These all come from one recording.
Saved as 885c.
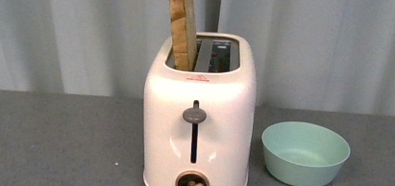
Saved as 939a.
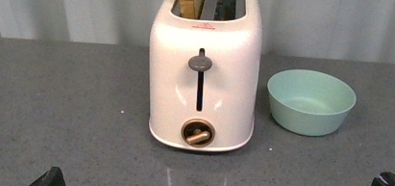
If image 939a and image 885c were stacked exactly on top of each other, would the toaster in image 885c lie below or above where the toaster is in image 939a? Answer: Below
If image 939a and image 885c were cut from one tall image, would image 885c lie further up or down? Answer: Up
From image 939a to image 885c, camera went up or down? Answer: Up
